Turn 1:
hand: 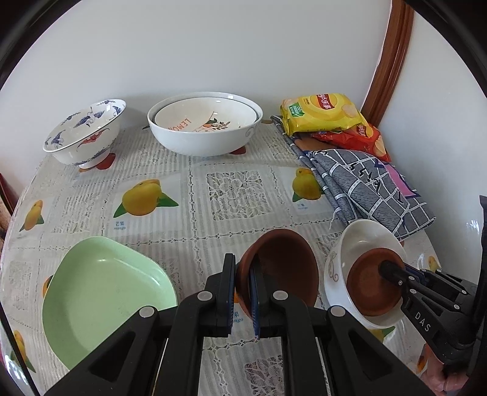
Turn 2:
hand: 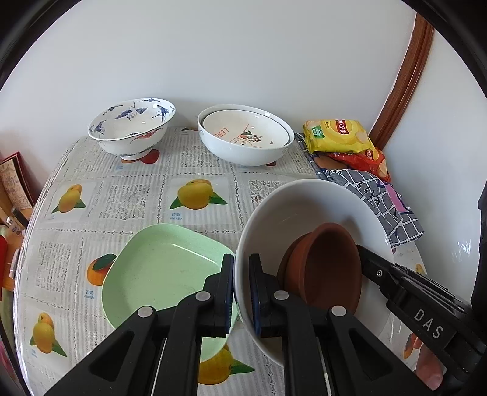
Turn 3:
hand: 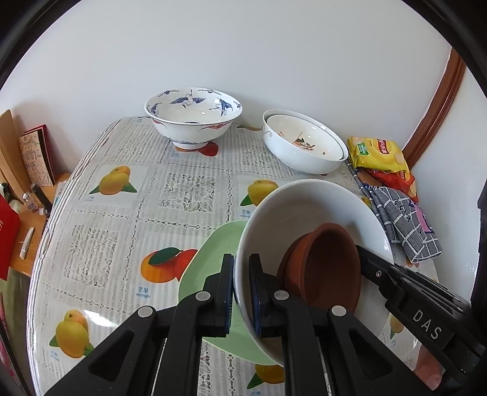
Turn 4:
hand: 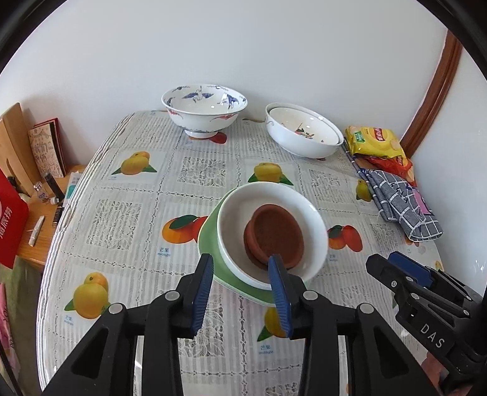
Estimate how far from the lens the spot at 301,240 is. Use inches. about 8.1 inches
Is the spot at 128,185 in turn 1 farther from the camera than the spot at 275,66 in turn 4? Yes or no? no
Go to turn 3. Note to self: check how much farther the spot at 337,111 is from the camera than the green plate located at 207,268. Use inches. about 8.6 inches
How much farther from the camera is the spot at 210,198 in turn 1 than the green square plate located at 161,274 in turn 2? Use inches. 1.9 inches
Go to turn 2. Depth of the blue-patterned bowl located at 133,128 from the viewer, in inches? about 13.5 inches
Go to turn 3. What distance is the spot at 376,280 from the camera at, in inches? about 4.0 inches
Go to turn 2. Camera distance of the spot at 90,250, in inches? about 7.9 inches
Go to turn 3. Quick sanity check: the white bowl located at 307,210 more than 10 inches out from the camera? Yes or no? no
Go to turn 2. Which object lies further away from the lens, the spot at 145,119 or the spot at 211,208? the spot at 145,119
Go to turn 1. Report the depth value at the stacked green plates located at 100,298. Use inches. about 5.3 inches
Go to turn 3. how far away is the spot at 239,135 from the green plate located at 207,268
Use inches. about 12.4 inches
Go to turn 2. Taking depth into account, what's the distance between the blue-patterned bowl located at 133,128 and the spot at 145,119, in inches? about 1.4 inches
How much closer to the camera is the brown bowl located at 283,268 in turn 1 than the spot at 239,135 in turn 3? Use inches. 10.4 inches
